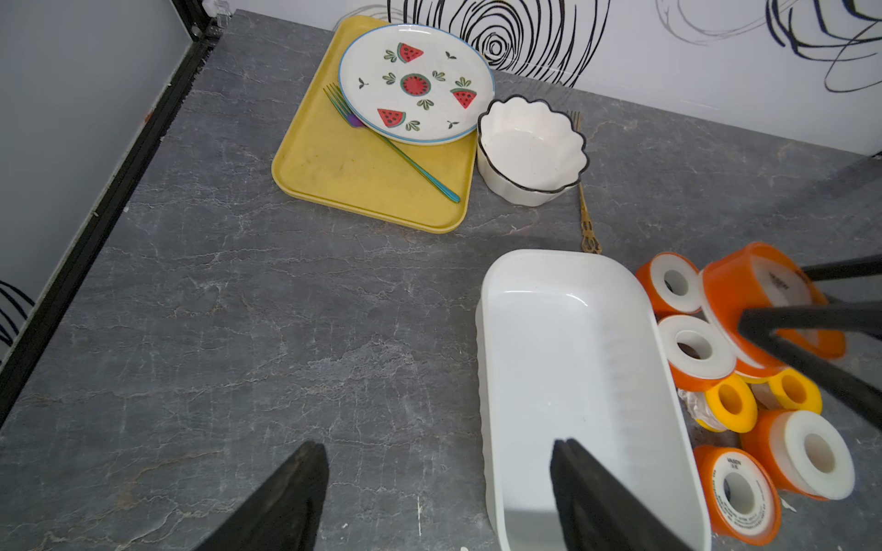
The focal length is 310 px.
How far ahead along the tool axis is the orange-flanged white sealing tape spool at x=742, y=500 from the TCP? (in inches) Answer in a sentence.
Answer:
The axial distance from the jaws to the orange-flanged white sealing tape spool at x=742, y=500 is 4.2 in.
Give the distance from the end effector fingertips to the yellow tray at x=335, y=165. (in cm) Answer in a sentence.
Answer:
Measured from the fingertips, the yellow tray at x=335, y=165 is 34.5 cm away.
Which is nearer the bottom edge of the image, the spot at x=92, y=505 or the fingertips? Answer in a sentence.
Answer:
The spot at x=92, y=505 is closer to the bottom edge than the fingertips.
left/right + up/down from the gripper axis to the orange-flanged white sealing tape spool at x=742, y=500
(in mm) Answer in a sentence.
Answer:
To center the orange-flanged white sealing tape spool at x=742, y=500 on the tool axis, the gripper moves 287 mm right and 218 mm down.
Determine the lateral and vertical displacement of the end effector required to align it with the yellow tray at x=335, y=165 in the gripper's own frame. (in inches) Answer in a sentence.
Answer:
In the tool frame, pointing the fingers straight at the yellow tray at x=335, y=165 calls for a shift of 4.8 in left and 1.4 in up.
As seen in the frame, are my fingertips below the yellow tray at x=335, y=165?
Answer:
Yes.
